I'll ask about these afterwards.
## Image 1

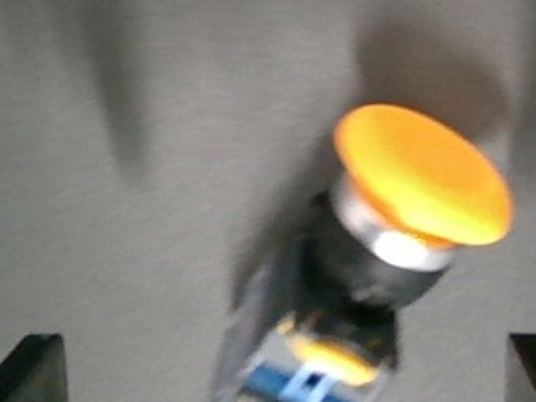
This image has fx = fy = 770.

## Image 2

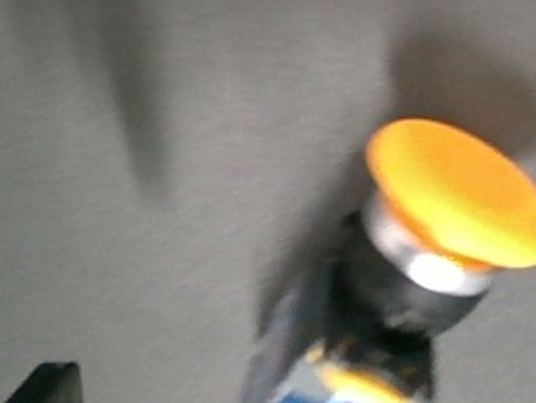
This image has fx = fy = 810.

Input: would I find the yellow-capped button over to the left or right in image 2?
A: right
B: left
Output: A
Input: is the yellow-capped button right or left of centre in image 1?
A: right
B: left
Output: A
